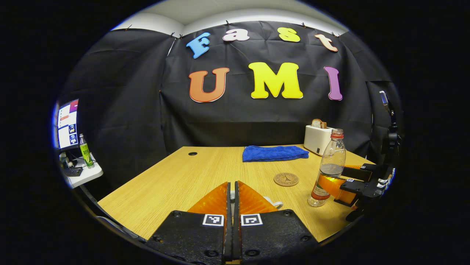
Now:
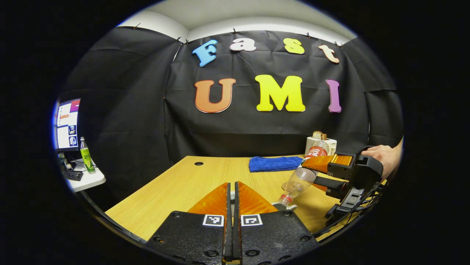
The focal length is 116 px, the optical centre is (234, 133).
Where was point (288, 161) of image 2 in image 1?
[284, 151]
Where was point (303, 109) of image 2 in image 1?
[301, 95]
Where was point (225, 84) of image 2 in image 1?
[219, 73]
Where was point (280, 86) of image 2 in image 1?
[275, 73]
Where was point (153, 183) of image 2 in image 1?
[146, 173]
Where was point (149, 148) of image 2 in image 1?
[146, 141]
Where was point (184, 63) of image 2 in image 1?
[178, 56]
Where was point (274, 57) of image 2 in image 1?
[268, 45]
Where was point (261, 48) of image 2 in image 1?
[255, 37]
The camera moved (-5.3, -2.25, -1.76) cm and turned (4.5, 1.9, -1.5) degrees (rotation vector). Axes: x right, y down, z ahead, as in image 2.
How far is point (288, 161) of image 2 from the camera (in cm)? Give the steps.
Same point in image 1: (284, 151)
Lens distortion: too large to triangulate
Estimated depth ≈ 54.7 cm
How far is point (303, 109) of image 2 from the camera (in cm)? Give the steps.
Same point in image 1: (301, 95)
Lens distortion: too large to triangulate
Estimated depth ≈ 63.4 cm
